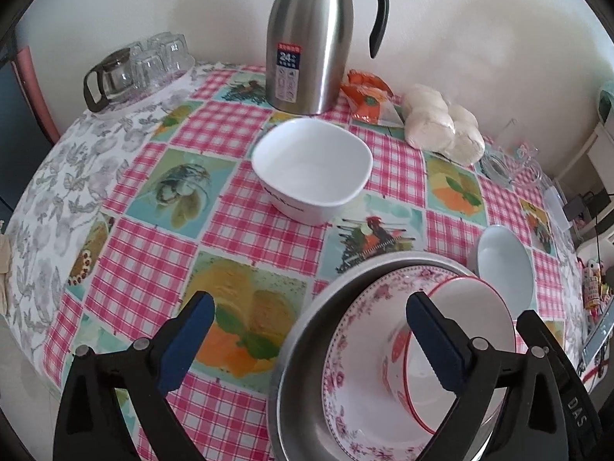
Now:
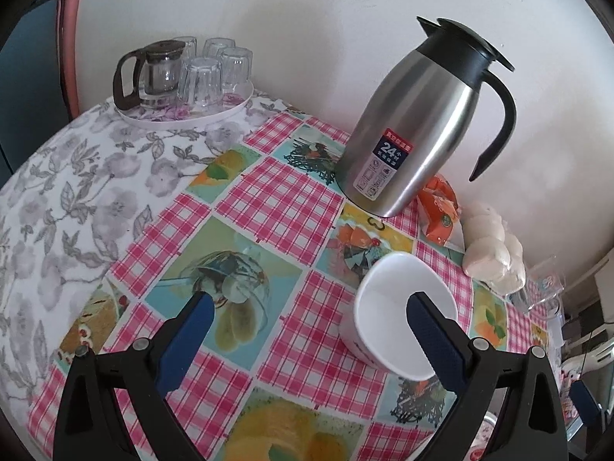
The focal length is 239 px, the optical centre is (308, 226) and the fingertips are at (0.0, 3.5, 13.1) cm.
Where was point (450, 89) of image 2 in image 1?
out of view
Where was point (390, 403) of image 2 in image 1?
[334, 260]
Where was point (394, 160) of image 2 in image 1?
[293, 62]
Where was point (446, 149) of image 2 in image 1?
[338, 41]
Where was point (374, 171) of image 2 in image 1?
[284, 78]
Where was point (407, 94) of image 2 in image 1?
[287, 14]
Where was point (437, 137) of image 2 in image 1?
[324, 34]
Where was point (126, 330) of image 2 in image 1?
[114, 239]
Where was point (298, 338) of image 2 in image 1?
[234, 208]
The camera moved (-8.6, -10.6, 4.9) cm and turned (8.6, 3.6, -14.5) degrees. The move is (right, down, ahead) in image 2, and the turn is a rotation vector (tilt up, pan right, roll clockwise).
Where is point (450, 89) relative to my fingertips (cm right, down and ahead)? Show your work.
Same point in image 1: out of view, so can't triangulate
Depth ~ 18.5 cm
Right of the camera ~ 14.8 cm
Down from the camera ~ -14.3 cm
Offset = (right, down, depth) - fingertips = (14.8, -14.3, 18.5) - (0.0, 3.5, 13.1) = (14.8, -17.8, 5.4) cm
Between the fingers? no
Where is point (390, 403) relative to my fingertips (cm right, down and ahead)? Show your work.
Same point in image 1: (334, 260)
Lens distortion: too large to triangulate
Depth ~ 18.2 cm
Right of the camera ~ 8.3 cm
Down from the camera ~ 17.8 cm
Offset = (right, down, depth) - fingertips = (8.3, 17.8, 18.2) - (0.0, 3.5, 13.1) = (8.3, 14.3, 5.1) cm
Between the fingers? no
